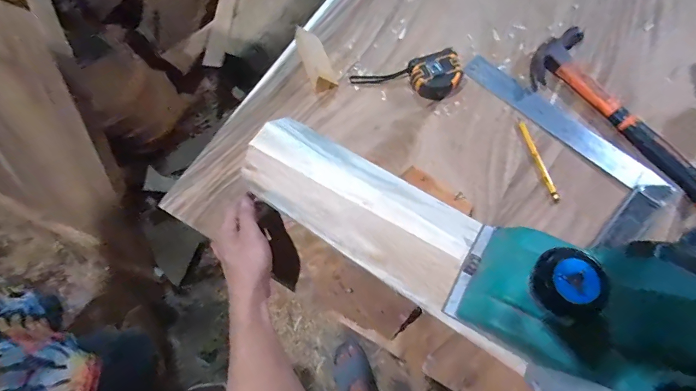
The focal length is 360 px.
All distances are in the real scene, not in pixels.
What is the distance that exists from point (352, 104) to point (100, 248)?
110.7cm

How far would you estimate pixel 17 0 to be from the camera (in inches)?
23.39

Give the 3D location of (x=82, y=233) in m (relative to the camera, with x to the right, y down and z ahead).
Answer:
(-0.866, 0.124, 1.180)

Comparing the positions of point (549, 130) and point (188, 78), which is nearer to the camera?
point (549, 130)

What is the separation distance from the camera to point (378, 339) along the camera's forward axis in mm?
450

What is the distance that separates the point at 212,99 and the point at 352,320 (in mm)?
1232

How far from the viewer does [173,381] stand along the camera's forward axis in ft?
4.339

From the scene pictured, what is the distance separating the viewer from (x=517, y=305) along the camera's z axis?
0.286 meters

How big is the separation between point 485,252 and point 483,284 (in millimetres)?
37

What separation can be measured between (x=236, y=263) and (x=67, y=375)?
13.53 inches

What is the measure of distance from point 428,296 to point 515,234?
114 millimetres

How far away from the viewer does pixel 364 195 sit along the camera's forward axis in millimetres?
390

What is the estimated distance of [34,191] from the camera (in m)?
1.127

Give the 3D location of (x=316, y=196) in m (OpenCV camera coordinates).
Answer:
(-0.035, 0.001, 0.405)

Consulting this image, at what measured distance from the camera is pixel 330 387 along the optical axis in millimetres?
1182

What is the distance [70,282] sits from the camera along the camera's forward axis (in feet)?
4.298

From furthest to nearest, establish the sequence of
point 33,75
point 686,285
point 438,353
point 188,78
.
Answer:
1. point 188,78
2. point 33,75
3. point 438,353
4. point 686,285

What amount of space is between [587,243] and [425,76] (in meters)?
0.329

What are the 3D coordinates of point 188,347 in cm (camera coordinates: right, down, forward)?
(-58.1, 55.3, 132.2)

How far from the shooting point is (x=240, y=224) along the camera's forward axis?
1.430 feet

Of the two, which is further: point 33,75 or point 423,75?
point 33,75

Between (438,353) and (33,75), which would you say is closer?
(438,353)

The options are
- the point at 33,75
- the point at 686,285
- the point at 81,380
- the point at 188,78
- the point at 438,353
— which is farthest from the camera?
the point at 188,78
